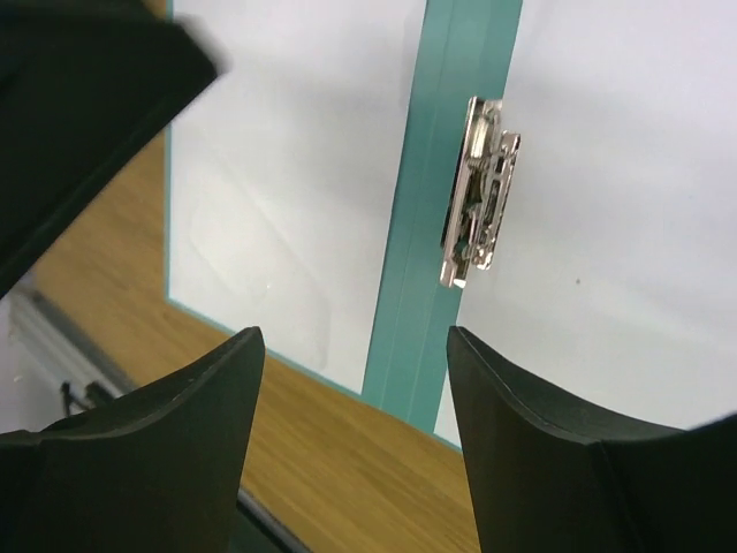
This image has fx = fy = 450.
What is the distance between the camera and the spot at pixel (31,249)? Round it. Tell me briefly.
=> It's about 9 centimeters away.
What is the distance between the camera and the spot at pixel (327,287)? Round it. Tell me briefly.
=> It's about 31 centimeters away.
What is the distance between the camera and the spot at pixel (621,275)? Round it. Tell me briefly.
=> It's about 21 centimeters away.
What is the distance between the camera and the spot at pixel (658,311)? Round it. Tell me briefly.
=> It's about 21 centimeters away.
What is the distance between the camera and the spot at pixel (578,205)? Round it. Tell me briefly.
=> It's about 22 centimeters away.
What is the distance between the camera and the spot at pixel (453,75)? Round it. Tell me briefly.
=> It's about 24 centimeters away.
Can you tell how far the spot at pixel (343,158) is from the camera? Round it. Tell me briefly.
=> The camera is 28 centimeters from the spot at pixel (343,158).
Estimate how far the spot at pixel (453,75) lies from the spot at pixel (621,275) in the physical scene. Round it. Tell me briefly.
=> Around 13 centimeters.
